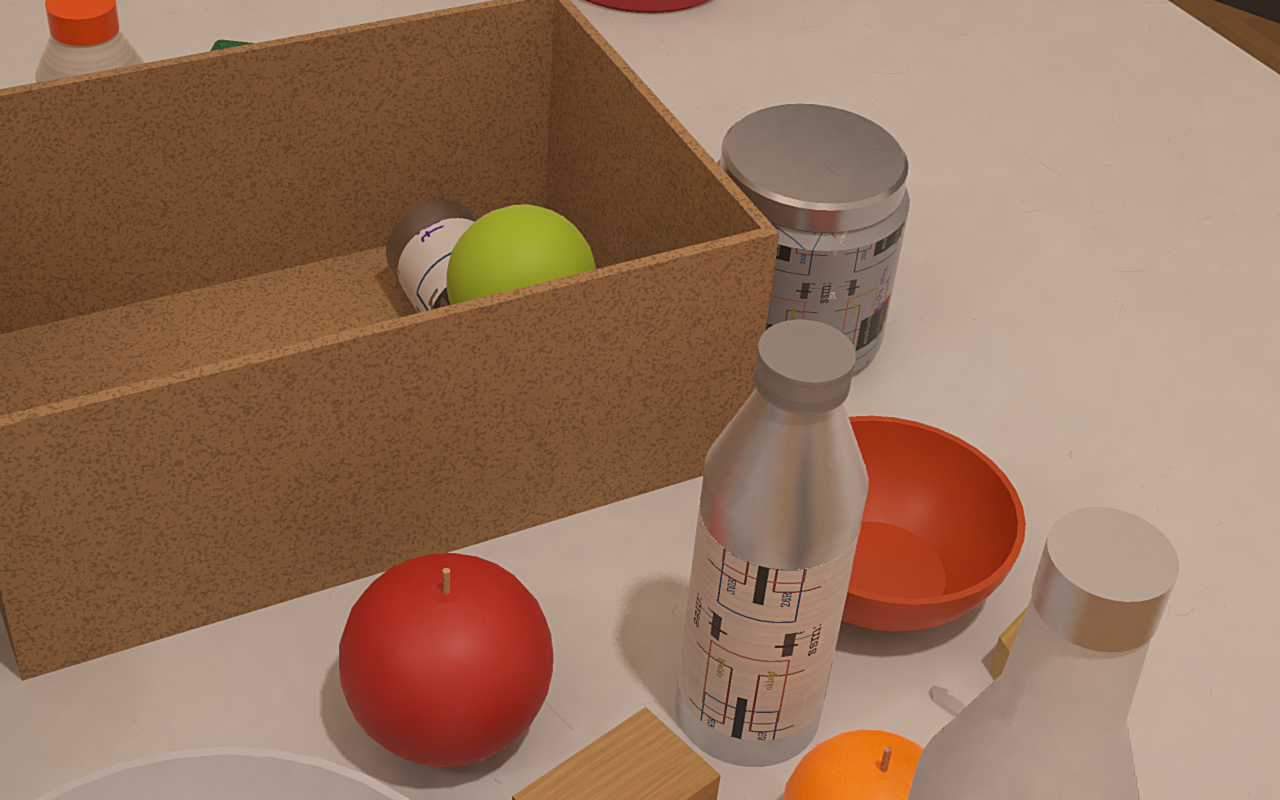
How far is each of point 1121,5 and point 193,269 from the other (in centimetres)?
59.2

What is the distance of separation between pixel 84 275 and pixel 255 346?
8.0cm

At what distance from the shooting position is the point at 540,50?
0.831 m

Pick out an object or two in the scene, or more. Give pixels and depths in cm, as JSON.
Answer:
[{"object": "bowl", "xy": [928, 527], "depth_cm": 73.6}]

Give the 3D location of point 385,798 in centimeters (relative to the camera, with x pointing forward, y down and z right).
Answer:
(56.5, 12.4, -7.9)

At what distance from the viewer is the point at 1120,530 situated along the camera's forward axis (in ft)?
1.379

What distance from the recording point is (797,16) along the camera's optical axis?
105.9cm

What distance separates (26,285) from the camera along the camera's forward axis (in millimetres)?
785

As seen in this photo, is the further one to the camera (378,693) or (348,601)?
(348,601)

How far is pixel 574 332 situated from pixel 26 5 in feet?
1.644

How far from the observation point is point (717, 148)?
949 mm

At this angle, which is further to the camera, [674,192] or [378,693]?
[674,192]

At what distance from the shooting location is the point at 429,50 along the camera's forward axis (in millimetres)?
804

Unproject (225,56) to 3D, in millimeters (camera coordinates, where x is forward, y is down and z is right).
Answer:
(759, -143, -173)

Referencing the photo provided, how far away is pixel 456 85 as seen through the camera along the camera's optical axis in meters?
0.822

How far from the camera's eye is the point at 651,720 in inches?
23.82

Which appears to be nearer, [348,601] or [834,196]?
[348,601]

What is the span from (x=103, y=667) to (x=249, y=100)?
25.5cm
